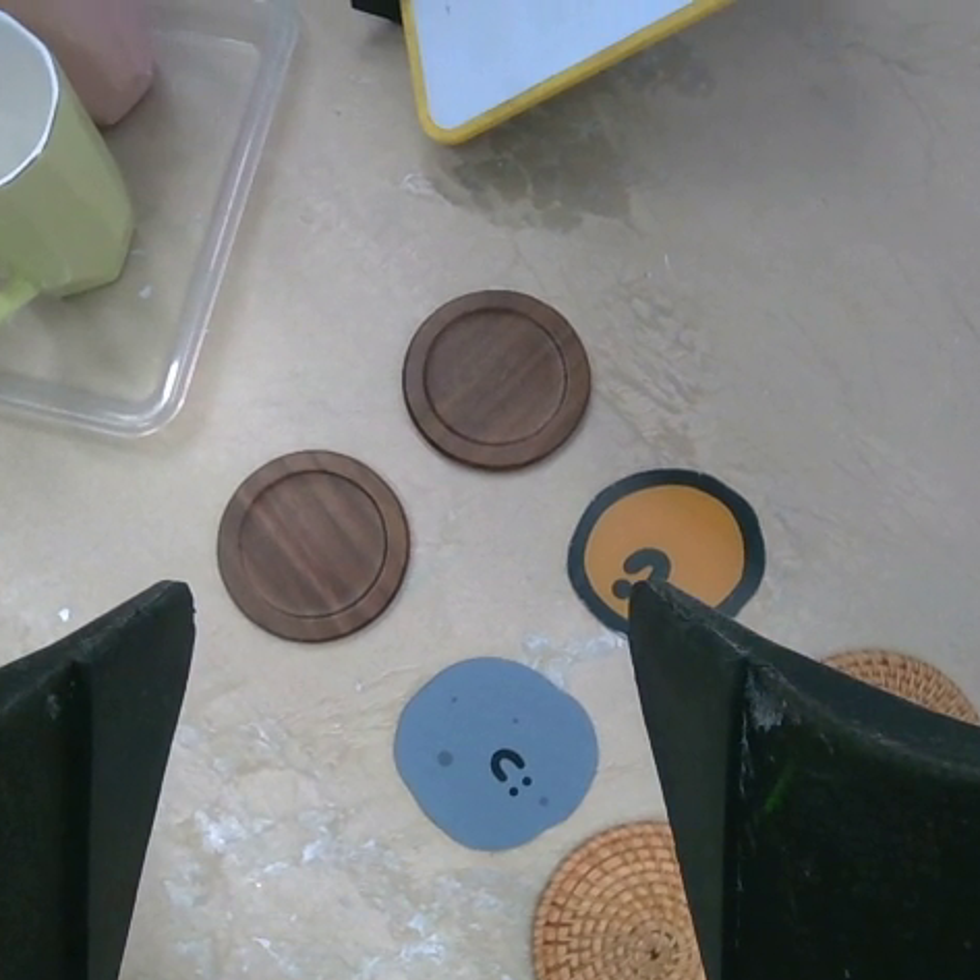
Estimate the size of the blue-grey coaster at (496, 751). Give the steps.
Physical span ≈ 8.4 cm
Opposite edges: (428, 684), (563, 819)
Span in pixels = √((563 − 428)² + (819 − 684)²) = 191 px
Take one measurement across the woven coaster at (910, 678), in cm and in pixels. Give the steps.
Physical span ≈ 6.0 cm
Opposite edges: (848, 652), (973, 704)
Span in pixels = √((973 − 848)² + (704 − 652)²) = 135 px
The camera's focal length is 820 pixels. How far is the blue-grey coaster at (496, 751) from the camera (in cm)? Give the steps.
Depth = focal length × physical span ÷ span in pixels = 820 × 8.4 ÷ 191 = 36.1 cm
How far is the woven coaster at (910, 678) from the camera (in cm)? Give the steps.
Depth = focal length × physical span ÷ span in pixels = 820 × 6.0 ÷ 135 = 36.4 cm
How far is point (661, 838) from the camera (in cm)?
35.7
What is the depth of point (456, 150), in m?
0.419
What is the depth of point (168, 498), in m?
0.392
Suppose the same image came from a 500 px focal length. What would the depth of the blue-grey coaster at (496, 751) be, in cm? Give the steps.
Depth = focal length × physical span ÷ span in pixels = 500 × 8.4 ÷ 191 = 22.0 cm
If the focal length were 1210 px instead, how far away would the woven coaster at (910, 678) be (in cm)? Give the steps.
Depth = focal length × physical span ÷ span in pixels = 1210 × 6.0 ÷ 135 = 53.8 cm
